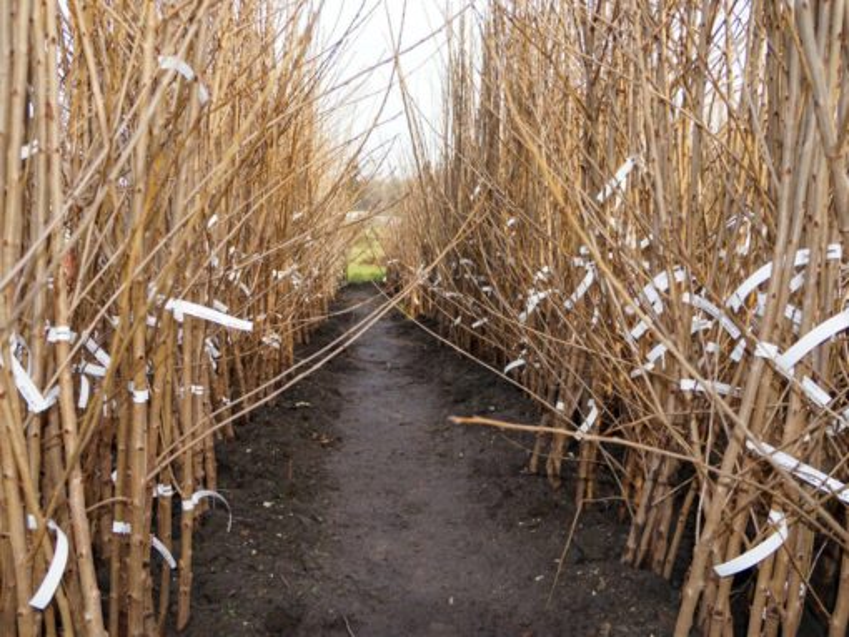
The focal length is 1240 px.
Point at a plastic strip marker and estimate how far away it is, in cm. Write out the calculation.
Pixel: (54, 566)
Opposite edges: (45, 607), (54, 523)
Apparent size = √((54 − 45)² + (607 − 523)²) = 84 px
Physical size ≈ 14.0 cm
Distance = focal length × physical size / apparent size = 1240 × 14.0 / 84 = 206.7 cm
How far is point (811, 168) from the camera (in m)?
2.047
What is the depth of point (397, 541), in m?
2.574
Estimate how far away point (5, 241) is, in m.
2.007
